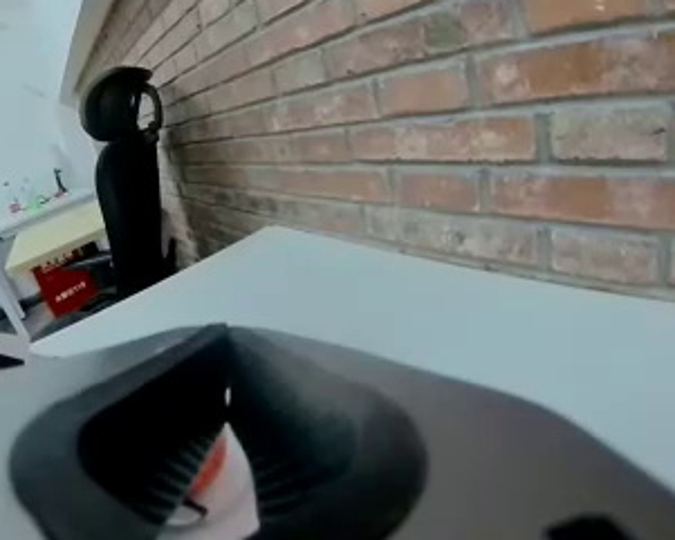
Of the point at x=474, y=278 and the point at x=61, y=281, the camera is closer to the point at x=474, y=278.
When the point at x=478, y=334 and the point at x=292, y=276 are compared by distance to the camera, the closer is the point at x=478, y=334.
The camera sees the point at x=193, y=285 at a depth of 52.4 cm.
